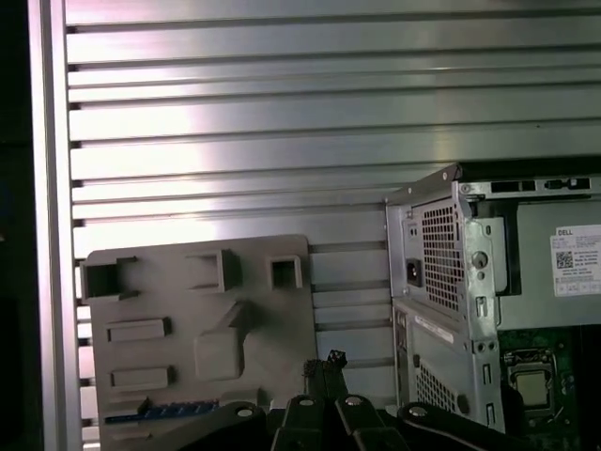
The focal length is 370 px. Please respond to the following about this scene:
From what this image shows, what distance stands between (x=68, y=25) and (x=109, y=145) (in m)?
0.132

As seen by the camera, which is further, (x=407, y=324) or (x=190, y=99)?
(x=190, y=99)

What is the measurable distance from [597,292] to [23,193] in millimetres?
1428

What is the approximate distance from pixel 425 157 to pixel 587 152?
0.176 metres

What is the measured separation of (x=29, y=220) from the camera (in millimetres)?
1166

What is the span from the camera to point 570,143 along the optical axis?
0.391 m

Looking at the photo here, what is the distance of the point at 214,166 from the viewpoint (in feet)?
1.237

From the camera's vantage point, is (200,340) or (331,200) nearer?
(200,340)

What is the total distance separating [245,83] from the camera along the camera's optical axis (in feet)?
1.249

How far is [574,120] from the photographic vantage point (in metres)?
0.392

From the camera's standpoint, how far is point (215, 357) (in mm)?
229

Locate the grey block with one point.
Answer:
[208, 329]

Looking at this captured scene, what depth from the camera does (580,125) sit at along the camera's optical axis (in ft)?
1.287

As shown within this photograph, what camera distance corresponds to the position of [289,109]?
1.250 ft

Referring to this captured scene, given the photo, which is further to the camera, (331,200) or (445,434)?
(331,200)

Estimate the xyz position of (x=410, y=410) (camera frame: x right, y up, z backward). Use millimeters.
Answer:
(32, -52, -106)

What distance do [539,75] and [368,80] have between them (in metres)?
0.184

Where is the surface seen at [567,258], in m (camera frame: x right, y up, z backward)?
(0.165, -0.017, -0.226)
